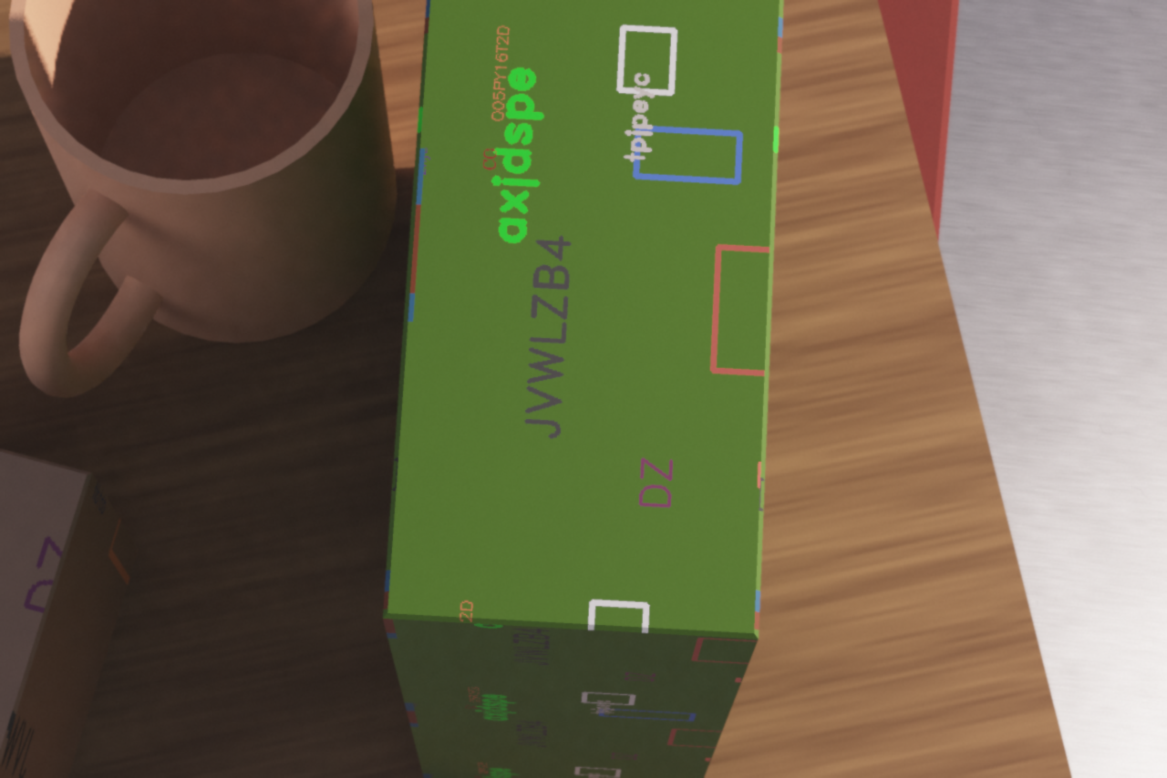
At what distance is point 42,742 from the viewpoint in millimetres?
681

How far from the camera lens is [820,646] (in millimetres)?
733

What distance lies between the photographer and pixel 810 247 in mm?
758

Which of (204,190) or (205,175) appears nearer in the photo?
(204,190)

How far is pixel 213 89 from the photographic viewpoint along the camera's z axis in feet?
2.498

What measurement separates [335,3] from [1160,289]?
3.006ft

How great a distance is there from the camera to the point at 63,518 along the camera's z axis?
2.149 feet

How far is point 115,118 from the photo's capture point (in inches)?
29.82

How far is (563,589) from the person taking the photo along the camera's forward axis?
20.80 inches

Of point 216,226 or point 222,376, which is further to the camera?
point 222,376

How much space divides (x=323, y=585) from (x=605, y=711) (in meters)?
0.139

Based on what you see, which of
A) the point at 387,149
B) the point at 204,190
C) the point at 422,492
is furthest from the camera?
the point at 387,149

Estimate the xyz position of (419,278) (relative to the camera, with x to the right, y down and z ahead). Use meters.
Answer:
(-0.028, -0.019, 0.542)

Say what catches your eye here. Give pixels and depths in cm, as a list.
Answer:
- mug (202, 124): 75.9 cm

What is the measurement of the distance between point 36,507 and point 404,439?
148mm

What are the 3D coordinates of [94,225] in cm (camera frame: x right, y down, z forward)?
(-10.2, -3.4, 65.4)

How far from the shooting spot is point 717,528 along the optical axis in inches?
20.92

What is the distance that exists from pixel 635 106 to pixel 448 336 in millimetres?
53
